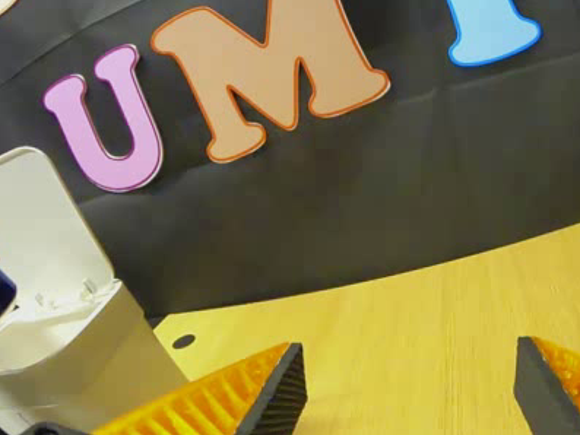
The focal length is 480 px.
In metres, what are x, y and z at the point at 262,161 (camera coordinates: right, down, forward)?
(-0.052, -0.116, 0.873)

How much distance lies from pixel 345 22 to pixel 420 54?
0.456 feet

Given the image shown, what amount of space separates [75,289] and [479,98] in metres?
0.670

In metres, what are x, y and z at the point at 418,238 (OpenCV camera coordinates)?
(0.231, 0.044, 0.849)

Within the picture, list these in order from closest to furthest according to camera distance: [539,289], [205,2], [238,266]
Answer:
[539,289]
[205,2]
[238,266]

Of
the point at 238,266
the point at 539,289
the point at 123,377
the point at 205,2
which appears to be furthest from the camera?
the point at 238,266

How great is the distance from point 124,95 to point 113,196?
24.3 centimetres

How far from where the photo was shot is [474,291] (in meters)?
0.703

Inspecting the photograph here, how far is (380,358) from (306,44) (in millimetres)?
576

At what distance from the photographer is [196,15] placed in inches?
31.37

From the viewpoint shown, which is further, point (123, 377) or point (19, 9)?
point (19, 9)

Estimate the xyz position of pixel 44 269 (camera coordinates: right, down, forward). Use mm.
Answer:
(-289, 71, 502)

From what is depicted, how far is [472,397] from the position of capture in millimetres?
483

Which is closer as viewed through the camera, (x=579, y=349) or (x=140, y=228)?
(x=579, y=349)

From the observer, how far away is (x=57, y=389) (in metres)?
0.343

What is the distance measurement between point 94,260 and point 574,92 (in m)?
0.749

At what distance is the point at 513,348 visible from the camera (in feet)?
1.742

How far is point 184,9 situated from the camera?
808 mm

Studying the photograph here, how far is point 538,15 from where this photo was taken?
2.066ft

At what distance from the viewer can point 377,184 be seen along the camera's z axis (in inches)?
32.64

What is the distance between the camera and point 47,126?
0.964 m

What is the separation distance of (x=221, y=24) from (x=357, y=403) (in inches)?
28.36

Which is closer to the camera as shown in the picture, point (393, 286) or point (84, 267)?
point (84, 267)
